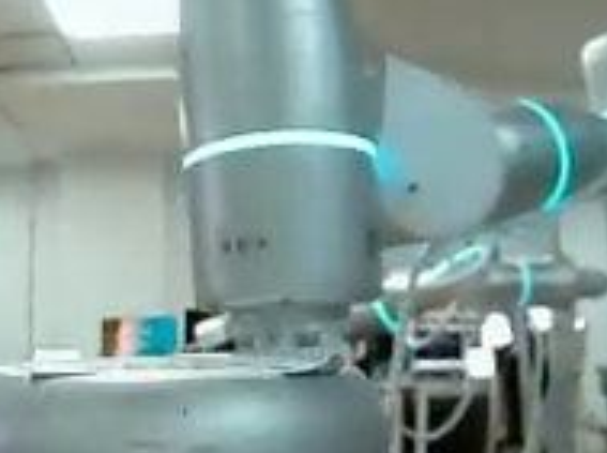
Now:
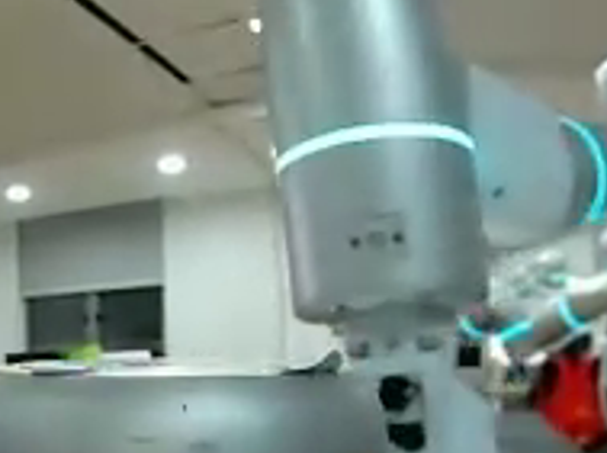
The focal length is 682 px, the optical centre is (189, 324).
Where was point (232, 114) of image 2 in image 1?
[1, 81]
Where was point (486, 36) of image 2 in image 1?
hidden
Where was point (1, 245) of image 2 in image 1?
out of view
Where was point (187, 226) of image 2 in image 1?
out of view
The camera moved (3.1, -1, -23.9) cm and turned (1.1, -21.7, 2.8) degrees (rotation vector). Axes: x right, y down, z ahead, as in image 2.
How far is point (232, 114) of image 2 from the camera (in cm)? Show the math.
Match in image 1: (1, 81)
Lens distortion: too large to triangulate
Estimated depth ≈ 411.5 cm
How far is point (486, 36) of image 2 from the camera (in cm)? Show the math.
Match in image 1: hidden, so can't triangulate
Estimated depth ≈ 310.5 cm
